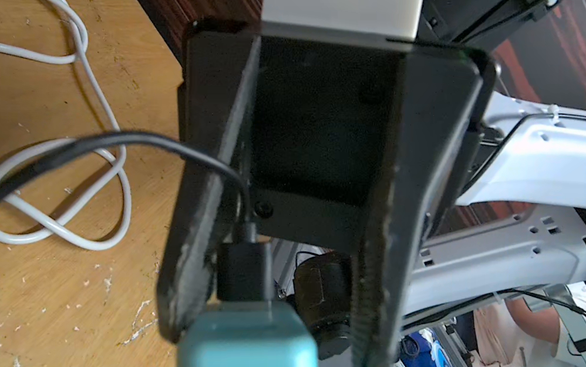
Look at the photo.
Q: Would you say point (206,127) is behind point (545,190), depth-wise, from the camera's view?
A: No.
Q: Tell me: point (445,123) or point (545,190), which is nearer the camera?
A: Point (445,123).
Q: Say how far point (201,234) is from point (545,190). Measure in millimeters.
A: Approximately 312 millimeters.
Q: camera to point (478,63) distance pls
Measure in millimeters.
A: Approximately 125 millimeters.
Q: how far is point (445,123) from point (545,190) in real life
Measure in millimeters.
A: Approximately 263 millimeters.
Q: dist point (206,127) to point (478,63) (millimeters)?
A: Approximately 81 millimeters.
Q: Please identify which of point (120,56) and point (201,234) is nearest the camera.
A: Point (201,234).
